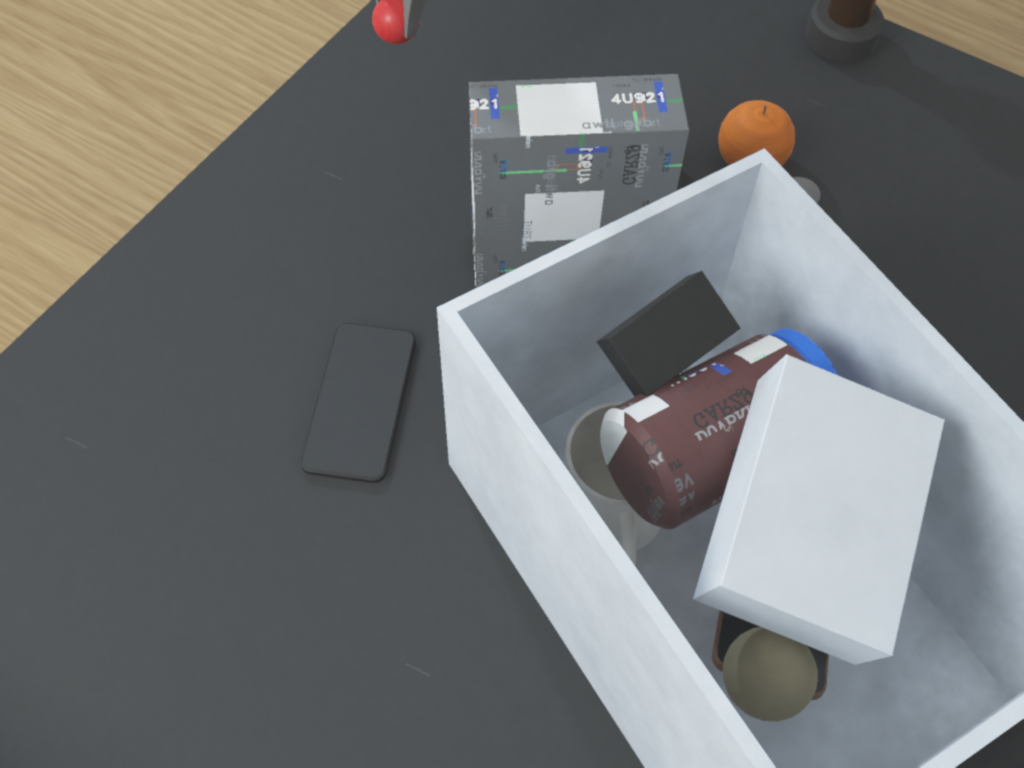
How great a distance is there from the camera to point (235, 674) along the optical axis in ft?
2.67

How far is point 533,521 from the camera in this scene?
29.34 inches

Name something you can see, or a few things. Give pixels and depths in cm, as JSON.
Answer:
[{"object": "box", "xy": [668, 334], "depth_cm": 73.9}]

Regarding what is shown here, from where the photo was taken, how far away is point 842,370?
80.8 cm

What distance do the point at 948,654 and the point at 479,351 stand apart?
0.42 meters

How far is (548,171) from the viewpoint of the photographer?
846mm

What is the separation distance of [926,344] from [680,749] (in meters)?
0.29

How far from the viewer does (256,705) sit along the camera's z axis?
803mm

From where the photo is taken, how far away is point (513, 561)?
85.7 cm

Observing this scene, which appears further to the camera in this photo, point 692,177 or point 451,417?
point 692,177

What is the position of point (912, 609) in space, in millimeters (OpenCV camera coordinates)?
(298, 168, 843)

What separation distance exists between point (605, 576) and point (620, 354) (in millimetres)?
153

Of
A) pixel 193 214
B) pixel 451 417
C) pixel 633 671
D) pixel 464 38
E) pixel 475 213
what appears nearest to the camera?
pixel 633 671

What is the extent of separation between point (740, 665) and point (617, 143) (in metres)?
0.38

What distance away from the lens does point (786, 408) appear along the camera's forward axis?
67.6 cm

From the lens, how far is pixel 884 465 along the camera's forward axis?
0.68 m

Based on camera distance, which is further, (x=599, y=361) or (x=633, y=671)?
(x=599, y=361)

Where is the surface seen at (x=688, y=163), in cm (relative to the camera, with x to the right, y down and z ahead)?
(16.6, -20.8, 106.6)
